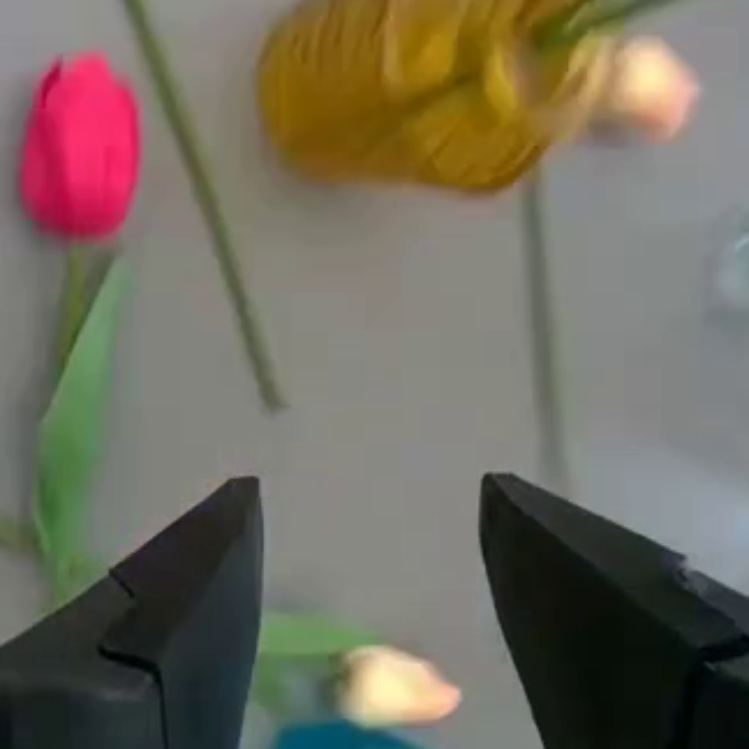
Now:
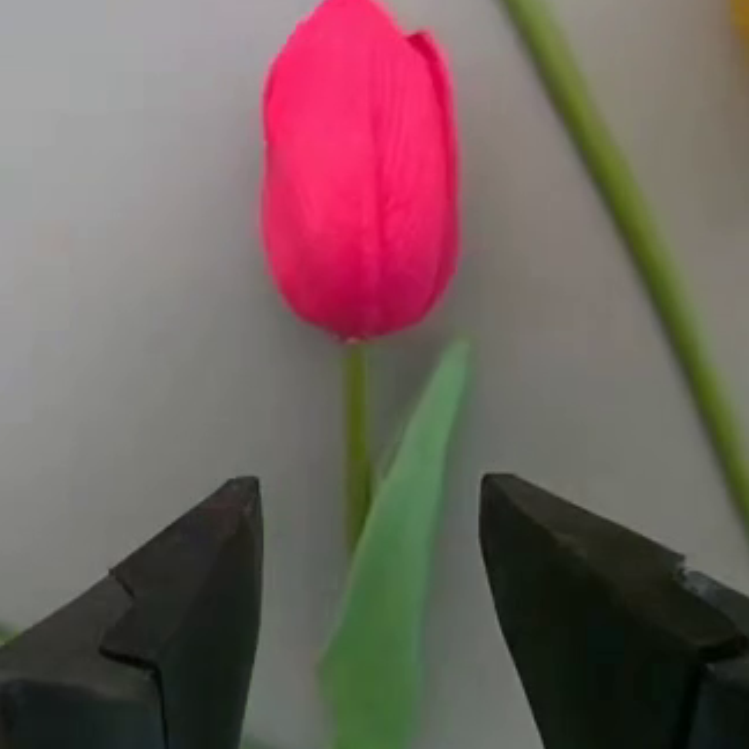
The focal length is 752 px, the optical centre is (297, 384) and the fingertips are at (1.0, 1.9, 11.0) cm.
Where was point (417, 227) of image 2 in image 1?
[119, 185]
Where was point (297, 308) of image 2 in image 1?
[38, 220]
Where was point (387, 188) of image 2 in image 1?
[109, 163]
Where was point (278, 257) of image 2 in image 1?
[31, 192]
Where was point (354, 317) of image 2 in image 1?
[86, 226]
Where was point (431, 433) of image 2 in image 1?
[105, 306]
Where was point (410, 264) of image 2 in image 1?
[115, 203]
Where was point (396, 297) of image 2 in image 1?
[107, 218]
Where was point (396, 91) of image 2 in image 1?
[115, 115]
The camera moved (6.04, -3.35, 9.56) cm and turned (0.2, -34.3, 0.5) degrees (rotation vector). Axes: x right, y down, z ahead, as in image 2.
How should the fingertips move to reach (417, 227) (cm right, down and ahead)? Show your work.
Same point in image 1: (119, 185)
Lens distortion: small
Corrected for the turn = (119, 185) rotated by (-0.2, 34.3, -0.5) degrees = (583, 179)
Disparity in x = 583 − 417 = 166 px
Pixels from centre = 583 − 297 = 286 px
Depth = (focal length × move right − pixels from centre × move ahead) ÷ disparity = (752 × 6.04 − 286 × 9.56) ÷ 166 = (4542.08 − 2734.16) ÷ 166 = 1807.92 ÷ 166 = 10.9 cm
Right of the camera = (x − centre x) × depth ÷ focal length = (417 − 297) × 10.9 ÷ 752 = 1.7 cm
Down from the camera = (y − centre y) × depth ÷ focal length = (227 − 384) × 10.9 ÷ 752 = -2.3 cm
From the fingertips = (right, down, depth) − fingertips = (1.7, -2.3, 10.9) − (1.0, 1.9, 11.0) = (0.7, -4.2, -0.1) cm
Between the fingers? no
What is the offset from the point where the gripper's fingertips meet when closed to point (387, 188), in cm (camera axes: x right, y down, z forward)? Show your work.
Same point in image 1: (109, 163)
Lens distortion: small
Corrected for the turn = (109, 163) rotated by (-0.2, 34.3, -0.5) degrees = (573, 158)
Disparity in x = 573 − 387 = 186 px
Pixels from centre = 573 − 297 = 276 px
Depth = (focal length × move right − pixels from centre × move ahead) ÷ disparity = (752 × 6.04 − 276 × 9.56) ÷ 186 = (4542.08 − 2638.56) ÷ 186 = 1903.52 ÷ 186 = 10.2 cm
Right of the camera = (x − centre x) × depth ÷ focal length = (387 − 297) × 10.2 ÷ 752 = 1.2 cm
Down from the camera = (y − centre y) × depth ÷ focal length = (188 − 384) × 10.2 ÷ 752 = -2.7 cm
From the fingertips = (right, down, depth) − fingertips = (1.2, -2.7, 10.2) − (1.0, 1.9, 11.0) = (0.2, -4.6, -0.8) cm
Between the fingers? no
